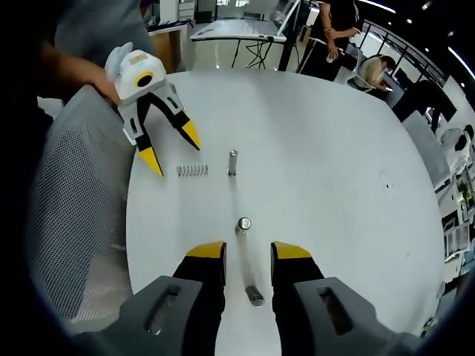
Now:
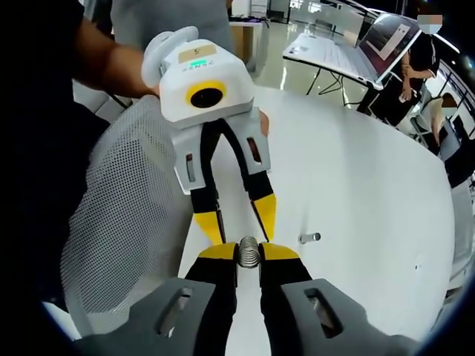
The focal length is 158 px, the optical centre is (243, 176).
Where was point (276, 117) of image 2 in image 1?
[193, 90]
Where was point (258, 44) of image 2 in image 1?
[185, 46]
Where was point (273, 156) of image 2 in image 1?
[192, 116]
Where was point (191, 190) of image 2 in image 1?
moved
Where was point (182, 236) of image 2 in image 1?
[126, 209]
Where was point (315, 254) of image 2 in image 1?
[252, 184]
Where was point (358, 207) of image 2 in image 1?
[288, 136]
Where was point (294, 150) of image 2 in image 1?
[210, 108]
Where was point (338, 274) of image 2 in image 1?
[290, 200]
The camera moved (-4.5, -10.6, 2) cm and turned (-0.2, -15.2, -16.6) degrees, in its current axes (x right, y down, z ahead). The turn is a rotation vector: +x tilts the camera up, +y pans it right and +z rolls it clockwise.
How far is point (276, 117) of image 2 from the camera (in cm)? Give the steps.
In image 1: (193, 90)
Lens distortion: too large to triangulate
Depth ≈ 35.9 cm
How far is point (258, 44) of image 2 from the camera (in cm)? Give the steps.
In image 1: (185, 46)
Lens distortion: too large to triangulate
Depth ≈ 170.3 cm
